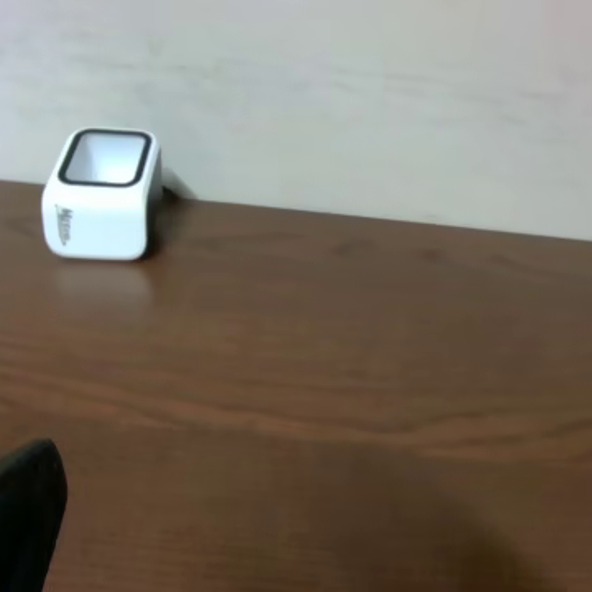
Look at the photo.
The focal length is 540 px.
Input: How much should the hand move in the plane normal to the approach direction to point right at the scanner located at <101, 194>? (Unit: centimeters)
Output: 19.2cm to the left, then 3.9cm down.
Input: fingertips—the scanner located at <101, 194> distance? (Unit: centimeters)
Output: 41.8cm.
